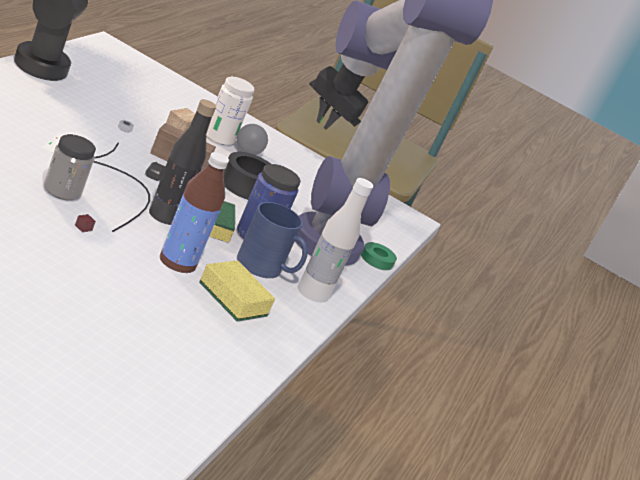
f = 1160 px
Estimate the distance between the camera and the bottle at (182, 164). Approximately 2.00 m.
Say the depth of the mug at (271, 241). Approximately 1.99 m.
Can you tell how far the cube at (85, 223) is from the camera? Approximately 1.91 m.
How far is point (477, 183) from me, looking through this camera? Approximately 4.89 m.
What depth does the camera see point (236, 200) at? Approximately 2.24 m.
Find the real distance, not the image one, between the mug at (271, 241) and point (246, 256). Approximately 0.06 m.
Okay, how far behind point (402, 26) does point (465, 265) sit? Approximately 2.12 m.
